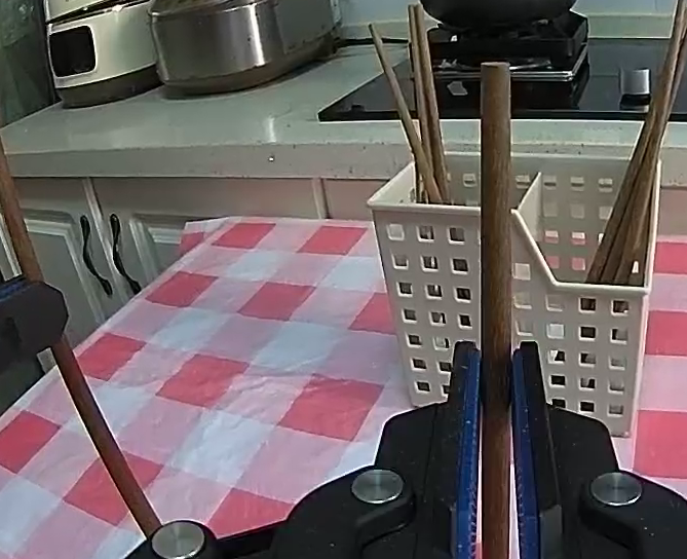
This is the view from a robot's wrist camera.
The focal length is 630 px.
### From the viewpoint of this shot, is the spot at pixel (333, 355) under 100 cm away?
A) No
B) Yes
B

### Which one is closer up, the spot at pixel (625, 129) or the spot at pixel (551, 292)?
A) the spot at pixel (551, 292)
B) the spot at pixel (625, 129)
A

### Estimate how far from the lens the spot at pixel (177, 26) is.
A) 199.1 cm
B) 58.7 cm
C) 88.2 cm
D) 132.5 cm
C

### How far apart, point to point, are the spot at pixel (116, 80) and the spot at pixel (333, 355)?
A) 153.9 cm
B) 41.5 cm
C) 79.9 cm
C

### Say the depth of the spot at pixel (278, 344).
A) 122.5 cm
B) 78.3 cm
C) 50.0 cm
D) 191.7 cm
C

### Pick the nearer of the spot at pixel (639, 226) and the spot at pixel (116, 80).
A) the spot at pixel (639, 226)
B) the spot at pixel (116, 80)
A

